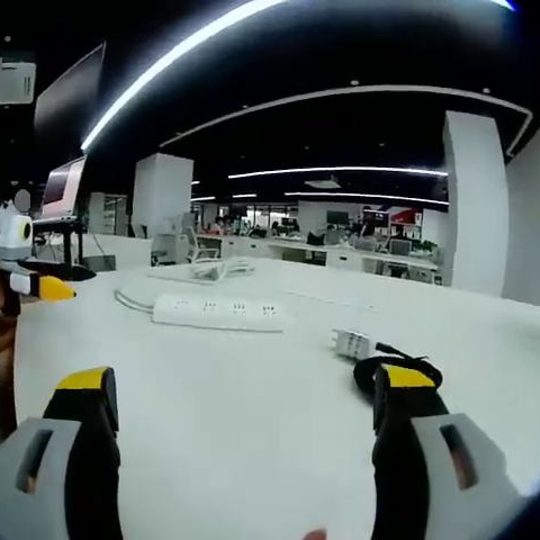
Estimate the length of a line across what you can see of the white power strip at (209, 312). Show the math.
Actual span ≈ 20.3 cm
Edge pixels: (154, 309), (287, 317)
Span in pixels = √((287 - 154)² + (317 - 309)²) = 133 px
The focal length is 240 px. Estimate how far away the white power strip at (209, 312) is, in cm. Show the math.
Depth = focal length × actual span / span in pixels = 240 × 20.3 / 133 = 36.6 cm
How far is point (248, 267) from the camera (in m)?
0.802
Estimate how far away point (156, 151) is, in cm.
455.5
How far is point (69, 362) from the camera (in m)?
0.199
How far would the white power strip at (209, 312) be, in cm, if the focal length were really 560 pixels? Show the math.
Depth = focal length × actual span / span in pixels = 560 × 20.3 / 133 = 85.5 cm
